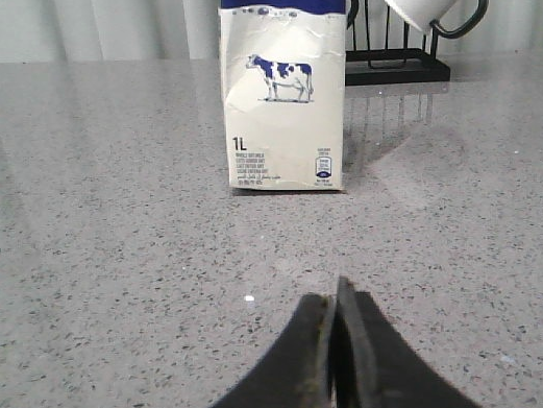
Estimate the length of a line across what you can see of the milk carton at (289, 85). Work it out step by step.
True size ≈ 7.1 cm
Edge pixels: (222, 85), (343, 85)
Apparent size = 343 - 222 = 121 px
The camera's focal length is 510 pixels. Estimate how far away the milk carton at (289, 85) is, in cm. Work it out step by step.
Distance from the camera = focal length * true size / apparent size = 510 * 7.1 / 121 = 29.9 cm
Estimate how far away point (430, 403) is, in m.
0.072
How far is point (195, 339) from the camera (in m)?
0.211
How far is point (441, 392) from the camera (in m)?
0.075
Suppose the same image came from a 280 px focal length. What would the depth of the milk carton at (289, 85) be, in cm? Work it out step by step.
Distance from the camera = focal length * true size / apparent size = 280 * 7.1 / 121 = 16.4 cm
